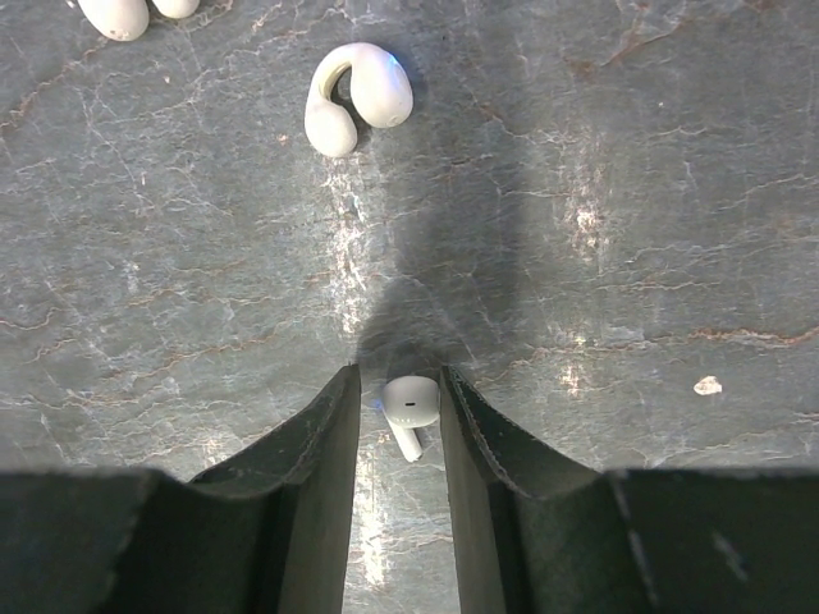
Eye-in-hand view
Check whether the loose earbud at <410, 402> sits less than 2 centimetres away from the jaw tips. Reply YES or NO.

YES

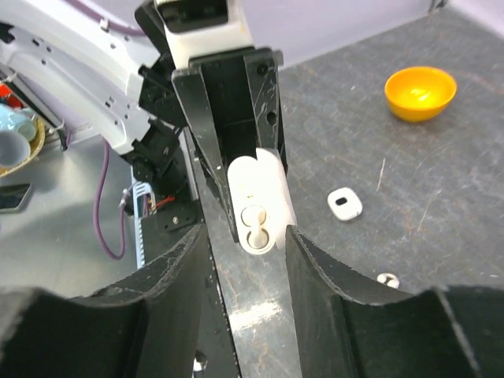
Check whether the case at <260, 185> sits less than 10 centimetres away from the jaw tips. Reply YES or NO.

YES

